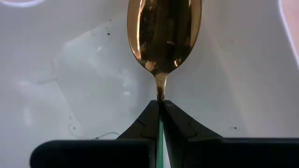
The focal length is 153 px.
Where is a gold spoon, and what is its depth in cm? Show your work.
Position in the image: (164, 34)
Edge pixels: (130, 47), (192, 47)
Size in the image = 192 - 130 = 62 px
True size ~ 4.1 cm
Depth = focal length * true size / size in the image = 153 * 4.1 / 62 = 10.1 cm
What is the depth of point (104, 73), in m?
0.12
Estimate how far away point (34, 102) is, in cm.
12.7
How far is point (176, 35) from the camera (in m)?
0.10
